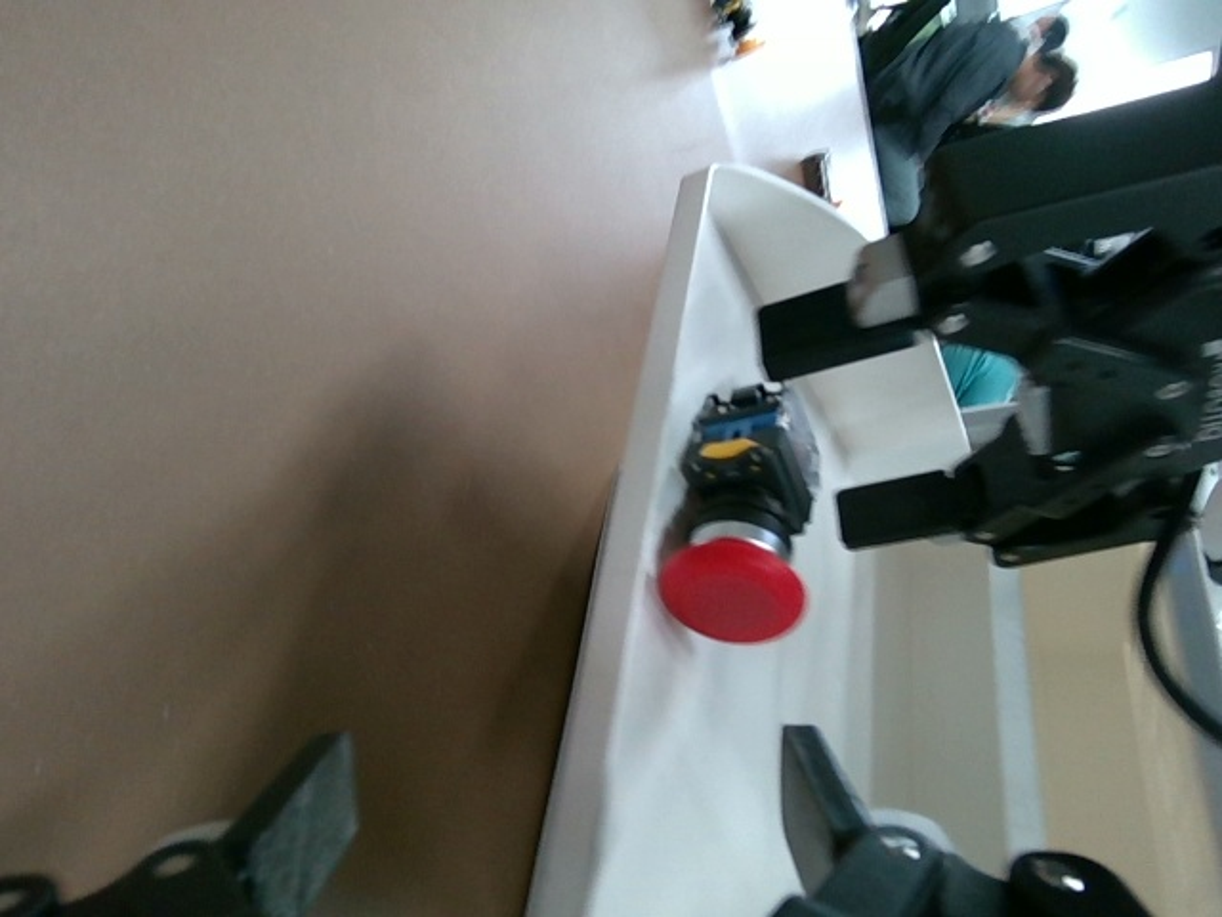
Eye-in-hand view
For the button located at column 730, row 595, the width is 4 centimeters.
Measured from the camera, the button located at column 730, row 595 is 20 centimeters away.
